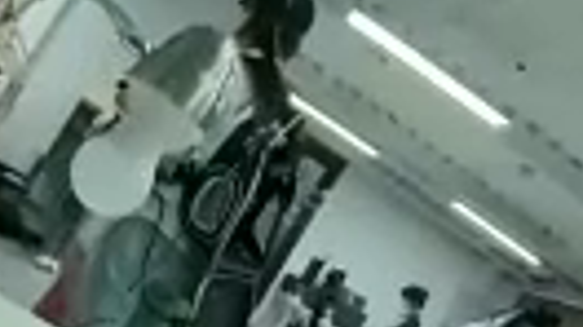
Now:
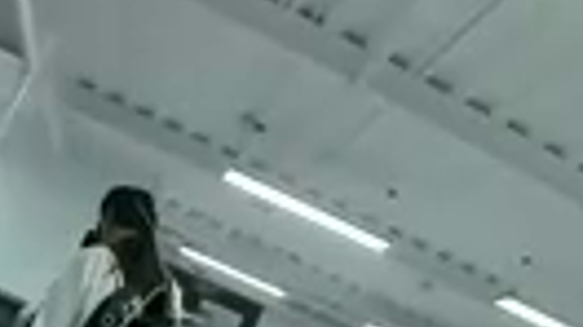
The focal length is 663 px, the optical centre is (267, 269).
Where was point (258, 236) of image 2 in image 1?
[361, 88]
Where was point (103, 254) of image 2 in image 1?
[236, 73]
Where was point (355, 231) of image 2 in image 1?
[472, 99]
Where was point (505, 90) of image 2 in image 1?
out of view
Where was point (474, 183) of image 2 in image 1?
out of view
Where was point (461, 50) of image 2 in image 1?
out of view
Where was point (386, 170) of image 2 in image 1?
[520, 41]
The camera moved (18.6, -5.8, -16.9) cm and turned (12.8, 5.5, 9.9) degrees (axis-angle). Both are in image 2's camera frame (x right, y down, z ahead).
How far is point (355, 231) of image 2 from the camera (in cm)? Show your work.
Match in image 1: (472, 99)
Lens distortion: too large to triangulate
Estimated depth ≈ 444.7 cm
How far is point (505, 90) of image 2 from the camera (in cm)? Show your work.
Match in image 1: out of view, so can't triangulate
Estimated depth ≈ 301.8 cm
